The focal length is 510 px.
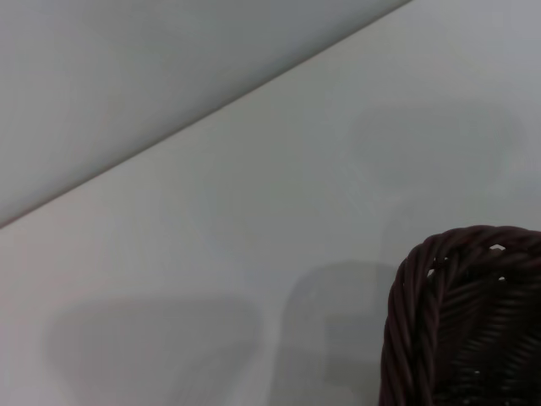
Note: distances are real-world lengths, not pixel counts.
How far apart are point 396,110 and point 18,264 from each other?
0.236m

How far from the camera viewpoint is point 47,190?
0.313 meters

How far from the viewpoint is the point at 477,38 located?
13.41 inches

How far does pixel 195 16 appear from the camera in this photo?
25.8 cm

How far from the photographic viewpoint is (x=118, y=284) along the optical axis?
27.4cm

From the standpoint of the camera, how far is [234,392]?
24.9 centimetres

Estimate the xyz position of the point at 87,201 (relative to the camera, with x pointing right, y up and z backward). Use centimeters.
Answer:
(-10.2, 0.2, -29.8)

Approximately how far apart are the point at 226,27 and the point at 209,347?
0.167 meters

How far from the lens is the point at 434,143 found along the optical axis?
0.307 meters

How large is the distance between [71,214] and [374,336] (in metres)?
0.179

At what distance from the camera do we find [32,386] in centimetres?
25.3

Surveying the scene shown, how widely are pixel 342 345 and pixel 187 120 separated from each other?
17.0 cm

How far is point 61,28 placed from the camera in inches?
8.82

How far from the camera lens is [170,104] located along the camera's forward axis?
309 millimetres

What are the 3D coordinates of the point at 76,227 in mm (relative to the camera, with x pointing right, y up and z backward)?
(-105, -13, -290)

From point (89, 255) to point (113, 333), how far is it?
1.83 inches

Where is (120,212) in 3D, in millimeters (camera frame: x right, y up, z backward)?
(-82, -4, -294)

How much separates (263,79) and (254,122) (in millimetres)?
36

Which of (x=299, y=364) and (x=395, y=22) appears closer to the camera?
(x=299, y=364)
